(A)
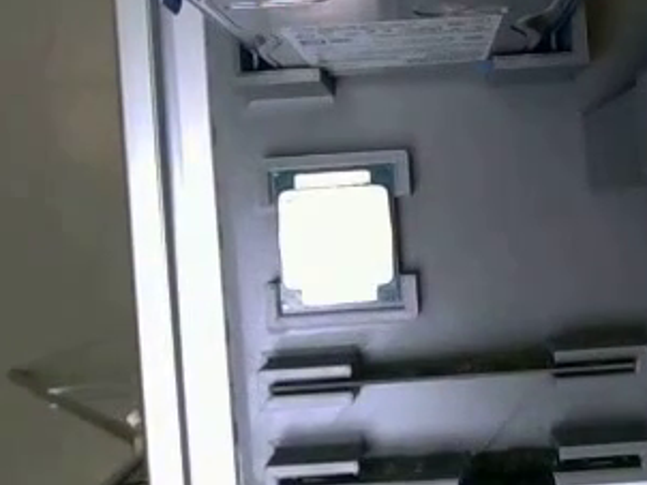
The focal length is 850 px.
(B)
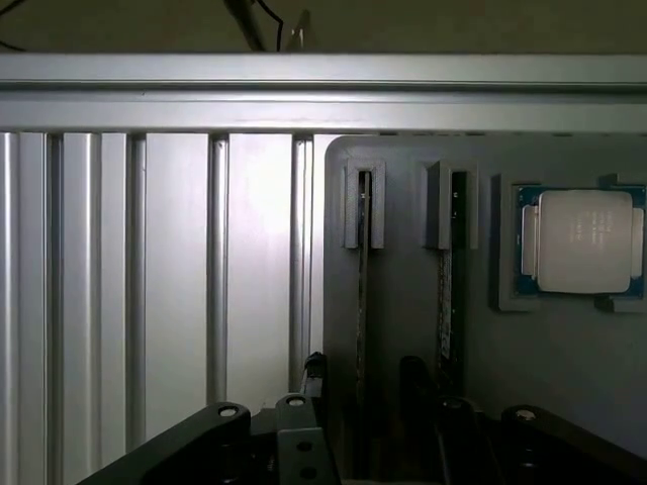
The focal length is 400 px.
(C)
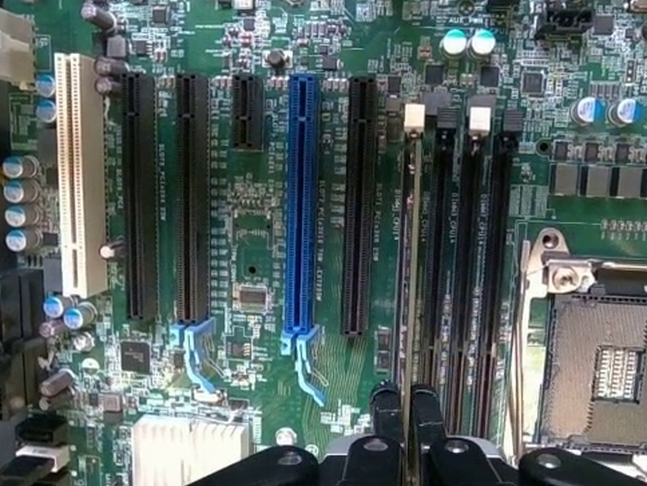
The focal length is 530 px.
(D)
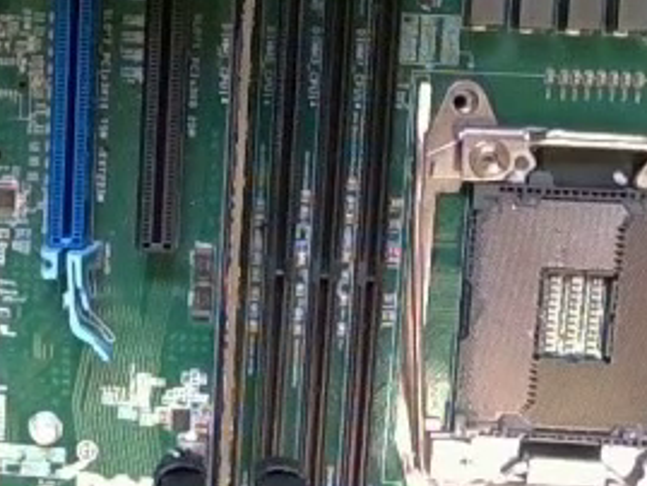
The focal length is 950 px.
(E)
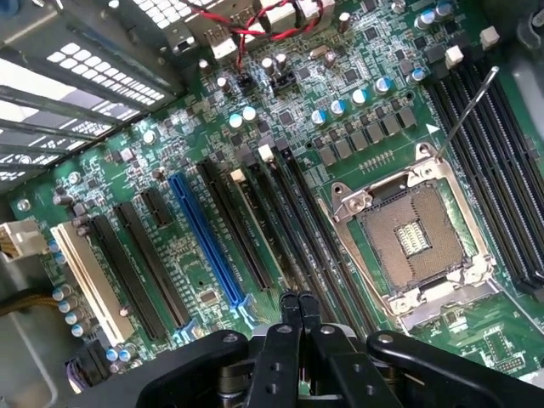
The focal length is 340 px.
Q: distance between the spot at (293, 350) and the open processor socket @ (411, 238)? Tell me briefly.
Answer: Straight line: 139 millimeters.
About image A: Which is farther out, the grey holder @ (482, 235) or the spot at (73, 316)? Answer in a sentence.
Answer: The spot at (73, 316) is farther.
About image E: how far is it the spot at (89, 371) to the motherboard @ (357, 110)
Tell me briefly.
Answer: Approximately 236 millimeters.
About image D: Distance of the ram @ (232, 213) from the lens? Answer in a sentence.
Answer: It's 218 millimeters away.
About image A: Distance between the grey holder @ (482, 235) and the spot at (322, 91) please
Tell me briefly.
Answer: Best guess: 82 millimeters.
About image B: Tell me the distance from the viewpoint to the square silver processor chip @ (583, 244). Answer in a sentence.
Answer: The depth is 160 millimeters.
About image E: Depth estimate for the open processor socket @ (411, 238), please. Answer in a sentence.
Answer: Its depth is about 207 millimeters.
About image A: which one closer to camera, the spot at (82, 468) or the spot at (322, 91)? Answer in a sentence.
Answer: The spot at (322, 91) is nearer the lens.
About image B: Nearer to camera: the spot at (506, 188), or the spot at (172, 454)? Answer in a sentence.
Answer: That's the spot at (172, 454).
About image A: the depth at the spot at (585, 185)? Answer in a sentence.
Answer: The depth is 318 millimeters.
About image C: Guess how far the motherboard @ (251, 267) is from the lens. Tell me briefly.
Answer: Roughly 200 millimeters from the viewpoint.
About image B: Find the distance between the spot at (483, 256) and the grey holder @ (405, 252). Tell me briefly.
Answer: Looks like 34 millimeters.
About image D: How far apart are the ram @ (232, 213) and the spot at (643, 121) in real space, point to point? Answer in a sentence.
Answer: It comes to 94 millimeters.
